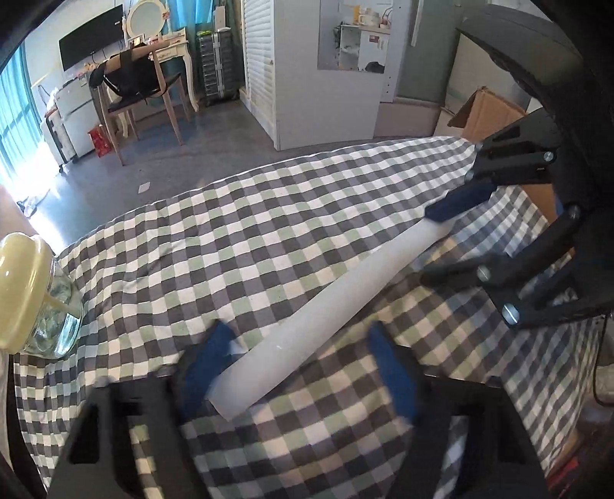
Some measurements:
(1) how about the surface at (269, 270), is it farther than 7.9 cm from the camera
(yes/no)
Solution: yes
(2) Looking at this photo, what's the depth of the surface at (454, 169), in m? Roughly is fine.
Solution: 0.20 m
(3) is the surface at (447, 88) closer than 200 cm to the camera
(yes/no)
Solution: yes
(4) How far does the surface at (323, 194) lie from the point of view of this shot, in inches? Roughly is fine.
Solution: 7 in
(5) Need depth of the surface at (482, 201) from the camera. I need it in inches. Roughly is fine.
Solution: 5 in
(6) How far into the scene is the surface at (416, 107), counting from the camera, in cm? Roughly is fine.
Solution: 116 cm
